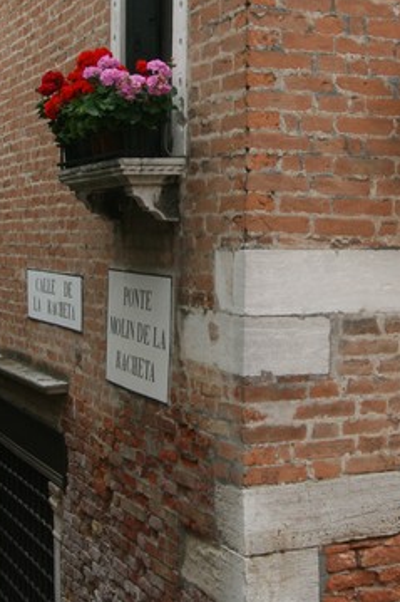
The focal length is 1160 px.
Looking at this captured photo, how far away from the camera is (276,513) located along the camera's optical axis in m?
4.73

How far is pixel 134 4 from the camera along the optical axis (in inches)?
239

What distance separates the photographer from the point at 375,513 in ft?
16.1

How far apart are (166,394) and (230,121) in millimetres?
1419

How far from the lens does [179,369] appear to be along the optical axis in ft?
17.7

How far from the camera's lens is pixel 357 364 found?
4863mm

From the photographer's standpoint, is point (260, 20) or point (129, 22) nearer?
point (260, 20)

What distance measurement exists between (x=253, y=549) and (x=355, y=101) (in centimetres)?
187

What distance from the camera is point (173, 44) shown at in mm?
5480

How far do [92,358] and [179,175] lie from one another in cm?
184

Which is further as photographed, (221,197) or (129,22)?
(129,22)

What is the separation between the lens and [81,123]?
5.24 meters

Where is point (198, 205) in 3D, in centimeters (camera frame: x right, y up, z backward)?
(-1, 42, -513)

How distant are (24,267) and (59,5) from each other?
1.88 m

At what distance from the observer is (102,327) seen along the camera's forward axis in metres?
6.59

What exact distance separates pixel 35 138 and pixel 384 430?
3965 millimetres

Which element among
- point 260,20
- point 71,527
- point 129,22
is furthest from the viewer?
point 71,527

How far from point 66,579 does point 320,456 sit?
3148mm

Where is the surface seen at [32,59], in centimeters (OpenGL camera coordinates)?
(-115, 167, -805)

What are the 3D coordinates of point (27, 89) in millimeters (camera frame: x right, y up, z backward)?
(-1206, 1479, -8182)

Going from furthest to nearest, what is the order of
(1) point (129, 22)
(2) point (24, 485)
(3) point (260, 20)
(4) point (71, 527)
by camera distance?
(2) point (24, 485) → (4) point (71, 527) → (1) point (129, 22) → (3) point (260, 20)

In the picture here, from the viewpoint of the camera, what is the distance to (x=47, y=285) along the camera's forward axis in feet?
25.1

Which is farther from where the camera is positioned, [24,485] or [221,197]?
[24,485]
